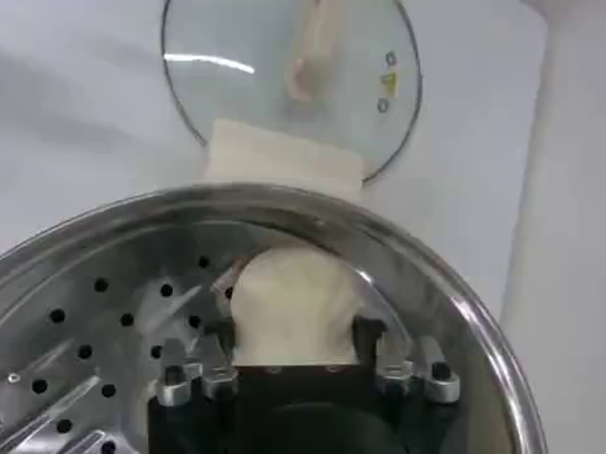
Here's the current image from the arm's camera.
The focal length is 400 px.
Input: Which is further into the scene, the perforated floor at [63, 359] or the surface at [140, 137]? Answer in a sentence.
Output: I'd go with the surface at [140, 137].
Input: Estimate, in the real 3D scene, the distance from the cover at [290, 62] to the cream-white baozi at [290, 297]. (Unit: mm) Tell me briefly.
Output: roughly 279 millimetres
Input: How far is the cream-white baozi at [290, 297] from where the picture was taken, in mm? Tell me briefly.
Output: 192 millimetres or so.
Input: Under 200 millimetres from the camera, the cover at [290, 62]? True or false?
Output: False.
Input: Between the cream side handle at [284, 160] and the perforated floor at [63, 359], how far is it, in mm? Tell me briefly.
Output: Looks like 144 millimetres.
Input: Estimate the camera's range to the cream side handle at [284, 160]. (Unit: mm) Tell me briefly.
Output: 182 millimetres.
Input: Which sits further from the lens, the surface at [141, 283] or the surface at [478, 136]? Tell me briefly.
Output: Looks like the surface at [478, 136].
